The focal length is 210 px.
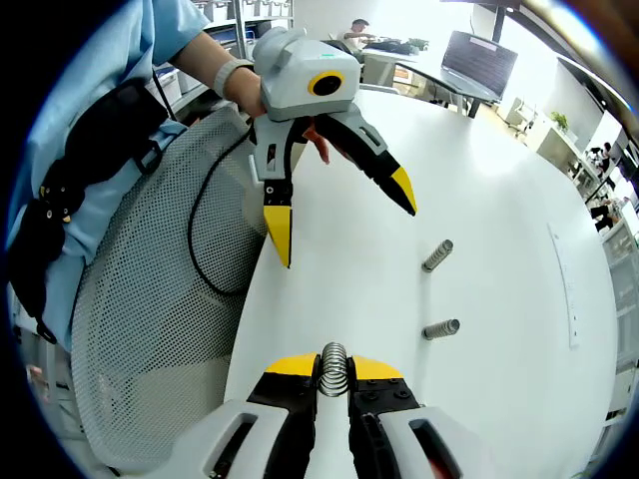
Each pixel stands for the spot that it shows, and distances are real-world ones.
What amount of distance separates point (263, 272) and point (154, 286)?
5.18 inches

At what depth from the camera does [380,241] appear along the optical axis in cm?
26.2

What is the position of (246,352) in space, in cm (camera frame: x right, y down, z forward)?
(-9.0, 10.6, 19.8)

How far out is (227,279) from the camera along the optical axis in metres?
0.245

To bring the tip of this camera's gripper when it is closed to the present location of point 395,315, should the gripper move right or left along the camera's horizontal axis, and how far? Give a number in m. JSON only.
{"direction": "right", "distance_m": 0.069}

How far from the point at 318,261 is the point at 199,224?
5.96 inches

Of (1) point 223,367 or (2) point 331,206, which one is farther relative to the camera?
(2) point 331,206

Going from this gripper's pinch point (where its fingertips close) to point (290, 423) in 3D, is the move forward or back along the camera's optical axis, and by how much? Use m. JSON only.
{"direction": "back", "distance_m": 0.074}

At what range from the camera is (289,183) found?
15.6cm

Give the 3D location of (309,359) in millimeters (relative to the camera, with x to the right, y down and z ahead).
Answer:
(-10, 53, 97)

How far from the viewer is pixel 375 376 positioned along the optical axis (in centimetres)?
8.2

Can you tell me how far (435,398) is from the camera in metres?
0.172

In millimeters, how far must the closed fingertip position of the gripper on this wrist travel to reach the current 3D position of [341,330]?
89

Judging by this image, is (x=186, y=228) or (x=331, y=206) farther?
(x=331, y=206)

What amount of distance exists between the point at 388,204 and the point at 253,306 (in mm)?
228

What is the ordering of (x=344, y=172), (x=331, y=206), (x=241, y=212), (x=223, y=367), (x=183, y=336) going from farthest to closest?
1. (x=344, y=172)
2. (x=331, y=206)
3. (x=241, y=212)
4. (x=223, y=367)
5. (x=183, y=336)

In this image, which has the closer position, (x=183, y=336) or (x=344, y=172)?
(x=183, y=336)

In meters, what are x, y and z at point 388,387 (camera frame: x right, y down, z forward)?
(0.025, 0.056, 0.073)

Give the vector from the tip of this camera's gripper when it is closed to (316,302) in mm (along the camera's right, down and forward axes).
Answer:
(-18, -9, 100)

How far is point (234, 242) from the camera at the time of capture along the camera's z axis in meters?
0.257

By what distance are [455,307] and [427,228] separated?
117 mm

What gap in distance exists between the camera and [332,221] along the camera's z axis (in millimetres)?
277

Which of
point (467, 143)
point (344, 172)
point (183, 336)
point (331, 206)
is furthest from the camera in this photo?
point (467, 143)

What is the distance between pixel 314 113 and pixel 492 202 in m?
0.360

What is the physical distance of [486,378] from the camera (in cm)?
17.4

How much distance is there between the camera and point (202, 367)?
0.625ft

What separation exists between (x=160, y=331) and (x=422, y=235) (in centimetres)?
34.5
